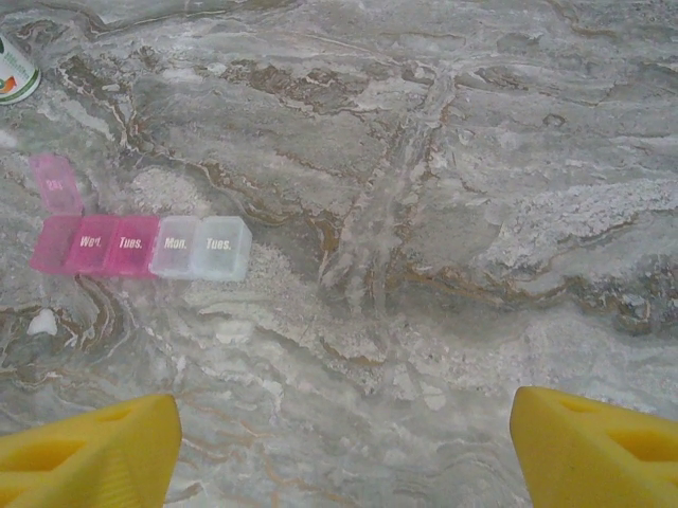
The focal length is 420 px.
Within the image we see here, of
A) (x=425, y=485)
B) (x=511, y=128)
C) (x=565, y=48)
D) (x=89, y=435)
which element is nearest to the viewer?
(x=89, y=435)

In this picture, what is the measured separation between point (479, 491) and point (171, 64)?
386 mm

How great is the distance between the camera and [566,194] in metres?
0.267

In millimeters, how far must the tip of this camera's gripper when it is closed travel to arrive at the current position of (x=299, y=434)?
154

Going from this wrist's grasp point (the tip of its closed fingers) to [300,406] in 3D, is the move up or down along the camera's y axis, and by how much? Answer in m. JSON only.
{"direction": "down", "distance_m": 0.052}

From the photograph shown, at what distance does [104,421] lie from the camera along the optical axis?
7.6 centimetres

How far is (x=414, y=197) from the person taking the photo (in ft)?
0.913

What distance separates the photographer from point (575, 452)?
0.230 feet

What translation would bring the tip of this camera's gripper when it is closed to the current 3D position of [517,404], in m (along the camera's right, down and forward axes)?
(0.038, -0.002, -0.002)

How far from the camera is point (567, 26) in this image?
0.319 m

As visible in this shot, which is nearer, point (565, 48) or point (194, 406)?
point (194, 406)

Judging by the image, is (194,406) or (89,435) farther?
(194,406)

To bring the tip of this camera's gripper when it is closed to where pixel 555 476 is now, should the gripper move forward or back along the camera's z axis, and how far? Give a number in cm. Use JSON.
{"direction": "back", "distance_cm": 1.7}

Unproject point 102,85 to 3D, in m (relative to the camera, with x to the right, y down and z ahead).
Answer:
(-0.205, -0.146, 0.353)

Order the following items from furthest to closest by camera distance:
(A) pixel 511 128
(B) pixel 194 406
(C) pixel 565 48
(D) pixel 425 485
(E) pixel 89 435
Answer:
(C) pixel 565 48, (A) pixel 511 128, (B) pixel 194 406, (D) pixel 425 485, (E) pixel 89 435

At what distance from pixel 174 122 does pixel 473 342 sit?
0.905ft

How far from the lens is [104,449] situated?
0.219 feet

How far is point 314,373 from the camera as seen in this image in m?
0.242

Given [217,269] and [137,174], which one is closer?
[217,269]

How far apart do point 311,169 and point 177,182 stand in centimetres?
10.1

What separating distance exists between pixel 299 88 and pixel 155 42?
0.150 meters

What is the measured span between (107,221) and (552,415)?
0.279 metres

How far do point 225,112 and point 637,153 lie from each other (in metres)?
0.296

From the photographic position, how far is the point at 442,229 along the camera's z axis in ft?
0.877

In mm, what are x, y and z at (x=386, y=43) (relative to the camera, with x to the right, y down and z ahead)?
(37, -171, 334)

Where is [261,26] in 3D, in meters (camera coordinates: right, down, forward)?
(-0.069, -0.199, 0.358)

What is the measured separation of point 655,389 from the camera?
218 millimetres
